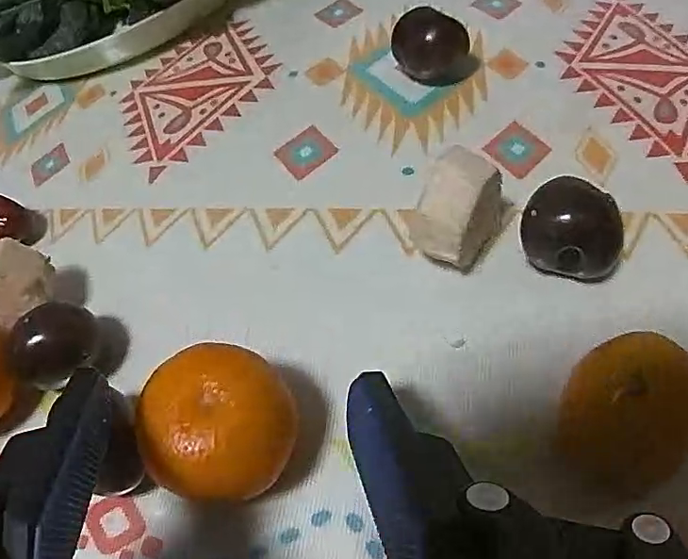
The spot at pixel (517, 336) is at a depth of 14.3 cm.
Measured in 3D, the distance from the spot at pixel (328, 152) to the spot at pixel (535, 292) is 8.4 cm.
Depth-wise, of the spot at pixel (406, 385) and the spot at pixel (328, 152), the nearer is the spot at pixel (406, 385).
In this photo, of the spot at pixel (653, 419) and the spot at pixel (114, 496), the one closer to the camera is the spot at pixel (653, 419).
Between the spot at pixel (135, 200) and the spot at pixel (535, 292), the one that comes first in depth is the spot at pixel (535, 292).
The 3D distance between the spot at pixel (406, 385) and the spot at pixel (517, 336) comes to 3.1 cm.
